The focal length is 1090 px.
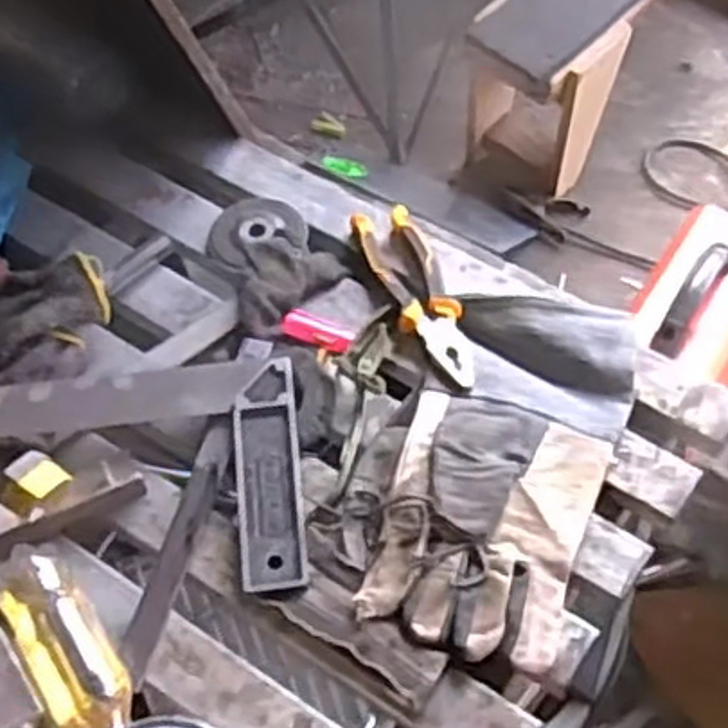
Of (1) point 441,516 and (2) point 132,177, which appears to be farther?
(2) point 132,177

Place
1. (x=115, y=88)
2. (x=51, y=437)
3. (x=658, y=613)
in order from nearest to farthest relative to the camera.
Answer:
(x=51, y=437) → (x=115, y=88) → (x=658, y=613)

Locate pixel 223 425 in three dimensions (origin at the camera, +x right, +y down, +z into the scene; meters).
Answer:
(-0.103, 0.047, 0.841)

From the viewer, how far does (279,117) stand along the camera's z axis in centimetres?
186.7

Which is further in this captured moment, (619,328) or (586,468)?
(619,328)

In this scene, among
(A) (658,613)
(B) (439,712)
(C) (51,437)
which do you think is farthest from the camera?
(A) (658,613)

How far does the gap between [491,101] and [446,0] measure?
0.537 feet

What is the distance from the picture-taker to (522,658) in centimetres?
72.3

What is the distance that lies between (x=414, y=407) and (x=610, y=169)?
104.9cm

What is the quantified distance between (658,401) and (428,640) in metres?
0.266

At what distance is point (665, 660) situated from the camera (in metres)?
1.574

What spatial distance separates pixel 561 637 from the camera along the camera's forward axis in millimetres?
733

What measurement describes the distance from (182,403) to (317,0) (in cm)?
103.4

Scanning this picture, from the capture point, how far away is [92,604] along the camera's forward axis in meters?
0.781

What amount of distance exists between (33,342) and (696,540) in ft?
3.402

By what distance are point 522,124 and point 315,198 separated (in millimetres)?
858

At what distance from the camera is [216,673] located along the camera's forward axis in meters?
0.751

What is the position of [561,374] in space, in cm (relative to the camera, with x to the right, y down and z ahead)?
(16.2, 0.9, 87.4)

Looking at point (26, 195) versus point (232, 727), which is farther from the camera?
point (26, 195)

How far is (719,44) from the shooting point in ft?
6.302

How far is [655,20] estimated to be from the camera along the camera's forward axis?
1.976 m

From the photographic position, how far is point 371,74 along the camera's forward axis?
5.662 feet

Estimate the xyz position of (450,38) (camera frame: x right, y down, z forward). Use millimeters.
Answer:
(139, -503, 1708)
